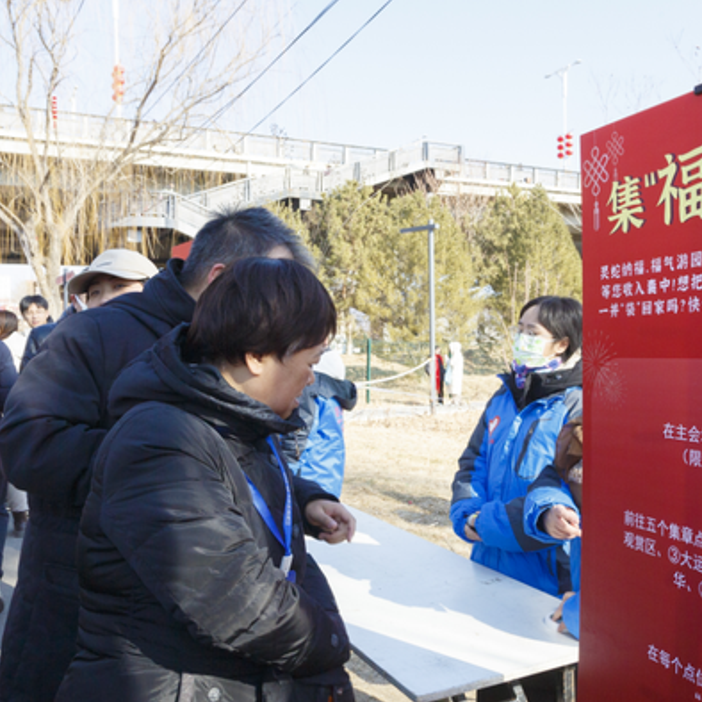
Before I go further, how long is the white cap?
It's 0.25 metres long.
